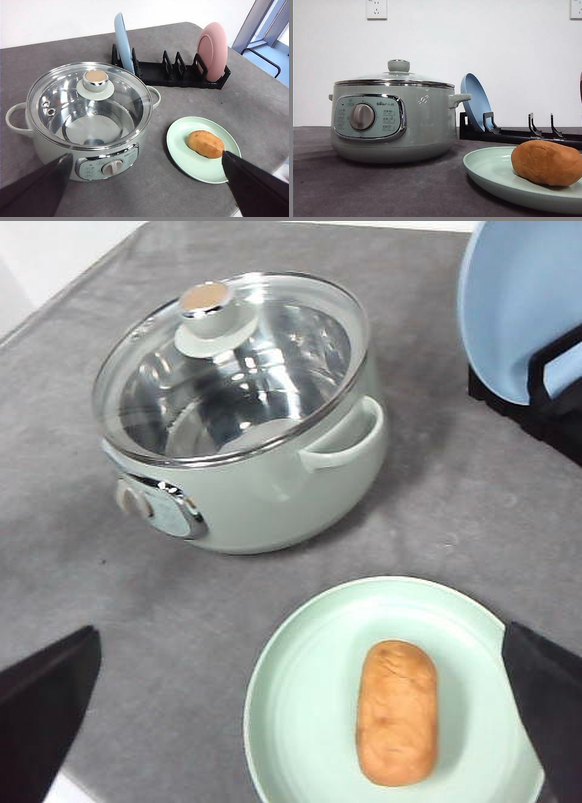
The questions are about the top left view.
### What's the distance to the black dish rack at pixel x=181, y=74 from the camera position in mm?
734 mm.

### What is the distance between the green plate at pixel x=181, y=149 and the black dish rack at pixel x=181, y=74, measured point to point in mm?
300 mm.

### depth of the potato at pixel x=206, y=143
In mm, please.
512 mm.

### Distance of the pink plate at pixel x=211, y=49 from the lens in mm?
661 mm.

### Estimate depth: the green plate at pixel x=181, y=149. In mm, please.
544 mm.

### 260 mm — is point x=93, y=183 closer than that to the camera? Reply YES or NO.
NO.

